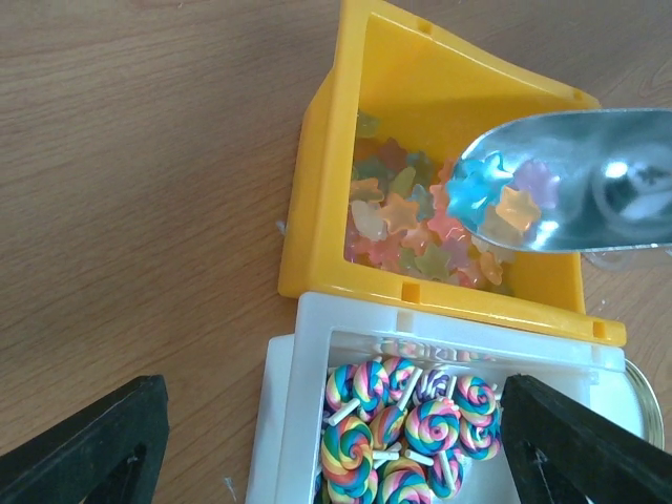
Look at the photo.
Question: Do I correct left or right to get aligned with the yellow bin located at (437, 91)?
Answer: Easy: right.

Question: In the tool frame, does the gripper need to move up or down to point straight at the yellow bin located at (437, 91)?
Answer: Move the gripper up.

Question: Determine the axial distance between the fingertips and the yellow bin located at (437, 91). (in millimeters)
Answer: Still 139 millimeters.

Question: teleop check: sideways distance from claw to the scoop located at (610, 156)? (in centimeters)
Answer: Looks like 11.5 centimeters to the right.

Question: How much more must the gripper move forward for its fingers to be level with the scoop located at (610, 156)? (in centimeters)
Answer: Still 9.9 centimeters.

